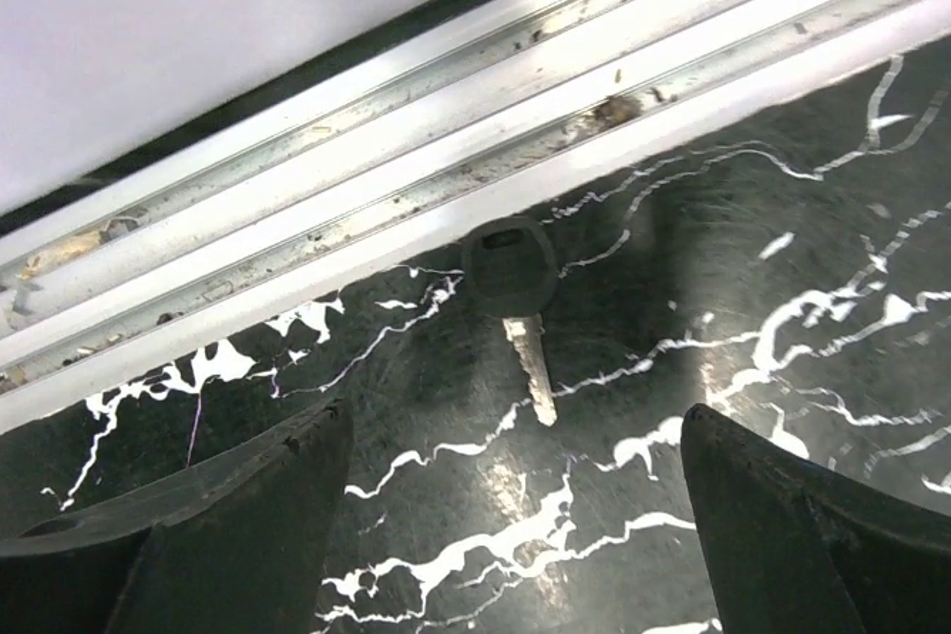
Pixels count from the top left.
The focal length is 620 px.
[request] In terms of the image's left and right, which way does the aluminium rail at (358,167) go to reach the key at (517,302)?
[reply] Right
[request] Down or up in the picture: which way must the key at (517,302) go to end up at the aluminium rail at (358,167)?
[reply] Up
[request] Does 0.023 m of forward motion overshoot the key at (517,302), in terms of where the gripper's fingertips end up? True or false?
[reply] False
